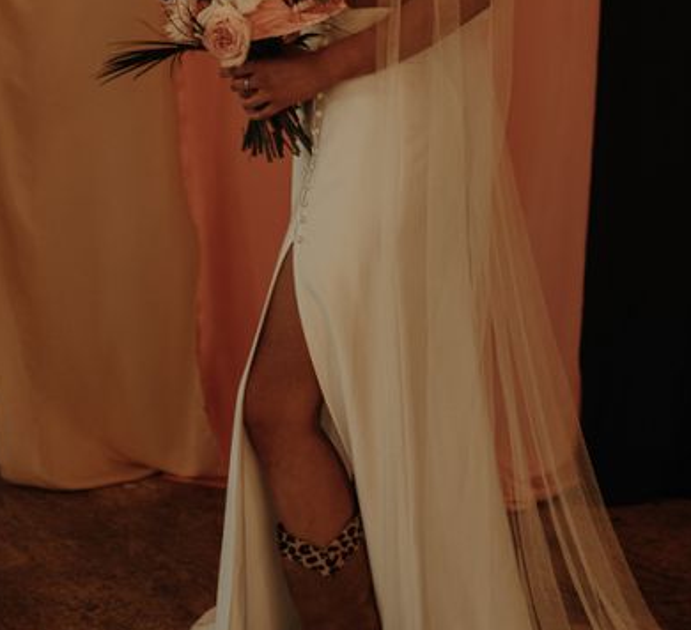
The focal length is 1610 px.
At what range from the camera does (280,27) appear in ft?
7.25

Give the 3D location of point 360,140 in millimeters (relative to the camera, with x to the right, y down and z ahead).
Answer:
(23, -264, 2433)

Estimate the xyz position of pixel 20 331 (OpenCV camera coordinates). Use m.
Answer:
(-0.74, 0.04, 3.72)

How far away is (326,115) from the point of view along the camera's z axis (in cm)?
247

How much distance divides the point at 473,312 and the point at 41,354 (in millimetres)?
1560

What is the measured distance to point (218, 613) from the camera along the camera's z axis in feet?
8.44

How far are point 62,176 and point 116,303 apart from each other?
1.05ft

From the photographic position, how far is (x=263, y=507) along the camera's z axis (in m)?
2.58

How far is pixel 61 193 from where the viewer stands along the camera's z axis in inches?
146

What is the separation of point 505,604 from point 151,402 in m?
1.53

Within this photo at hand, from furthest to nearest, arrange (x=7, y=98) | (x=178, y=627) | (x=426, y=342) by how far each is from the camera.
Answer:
(x=7, y=98) → (x=178, y=627) → (x=426, y=342)

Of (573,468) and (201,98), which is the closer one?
(573,468)

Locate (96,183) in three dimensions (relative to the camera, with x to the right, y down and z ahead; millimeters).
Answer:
(-567, -302, 3715)

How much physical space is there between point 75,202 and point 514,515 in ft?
4.97

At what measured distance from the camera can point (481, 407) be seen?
8.13ft

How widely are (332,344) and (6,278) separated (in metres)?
1.47

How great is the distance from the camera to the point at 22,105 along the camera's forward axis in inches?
144

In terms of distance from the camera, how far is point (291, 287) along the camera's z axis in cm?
251

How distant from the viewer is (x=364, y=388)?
7.99 feet

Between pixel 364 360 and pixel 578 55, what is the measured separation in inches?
56.8

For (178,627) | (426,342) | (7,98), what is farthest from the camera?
(7,98)
